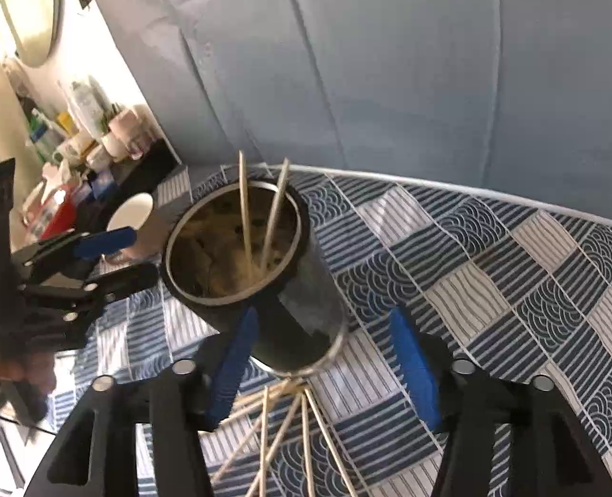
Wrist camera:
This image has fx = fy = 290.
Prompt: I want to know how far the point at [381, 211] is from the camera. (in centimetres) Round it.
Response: ~38 cm

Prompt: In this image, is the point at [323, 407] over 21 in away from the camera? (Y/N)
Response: N

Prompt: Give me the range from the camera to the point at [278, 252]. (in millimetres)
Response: ~222 mm

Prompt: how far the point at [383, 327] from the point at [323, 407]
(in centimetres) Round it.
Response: ~10 cm

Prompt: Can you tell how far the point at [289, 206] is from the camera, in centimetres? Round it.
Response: ~20 cm

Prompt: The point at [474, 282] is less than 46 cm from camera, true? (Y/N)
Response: Y

